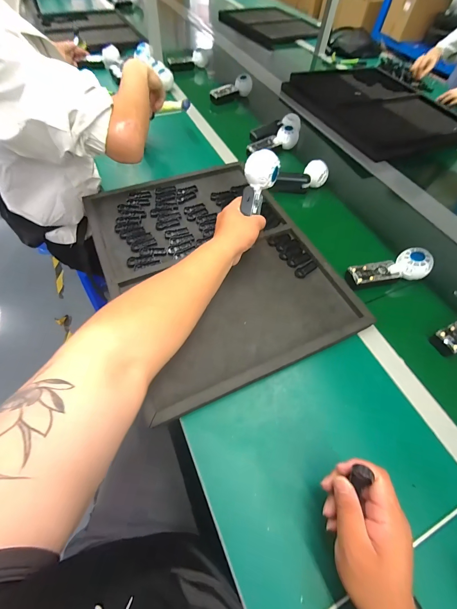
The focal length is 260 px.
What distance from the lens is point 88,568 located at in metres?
0.185

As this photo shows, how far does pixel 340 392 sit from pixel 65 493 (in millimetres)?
386

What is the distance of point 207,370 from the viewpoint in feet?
1.399

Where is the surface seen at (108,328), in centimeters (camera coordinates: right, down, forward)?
(-12.7, 2.5, 27.6)

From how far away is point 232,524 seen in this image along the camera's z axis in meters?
0.339

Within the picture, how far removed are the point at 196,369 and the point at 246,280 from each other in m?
0.205

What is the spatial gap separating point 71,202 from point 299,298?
23.54 inches

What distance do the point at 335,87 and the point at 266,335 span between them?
112.0 cm

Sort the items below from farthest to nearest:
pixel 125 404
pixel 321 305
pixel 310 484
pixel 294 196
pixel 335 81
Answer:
pixel 335 81 → pixel 294 196 → pixel 321 305 → pixel 310 484 → pixel 125 404

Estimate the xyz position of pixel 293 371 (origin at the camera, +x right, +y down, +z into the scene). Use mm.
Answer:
(109, 114, 442)

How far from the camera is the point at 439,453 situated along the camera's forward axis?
0.388 meters

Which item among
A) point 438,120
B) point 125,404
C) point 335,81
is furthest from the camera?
point 335,81

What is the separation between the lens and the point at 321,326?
478 millimetres

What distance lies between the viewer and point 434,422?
1.363ft

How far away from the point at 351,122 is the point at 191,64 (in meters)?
0.741

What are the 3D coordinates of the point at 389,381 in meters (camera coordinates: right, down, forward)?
(0.268, 0.128, 0.436)

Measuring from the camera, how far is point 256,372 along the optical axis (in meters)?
0.426

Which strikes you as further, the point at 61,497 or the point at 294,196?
the point at 294,196

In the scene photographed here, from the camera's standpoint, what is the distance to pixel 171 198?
0.648 m

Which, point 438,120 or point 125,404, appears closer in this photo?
point 125,404

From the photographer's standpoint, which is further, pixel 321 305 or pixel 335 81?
pixel 335 81

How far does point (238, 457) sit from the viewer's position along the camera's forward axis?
381 mm

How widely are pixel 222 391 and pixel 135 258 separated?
0.325 metres
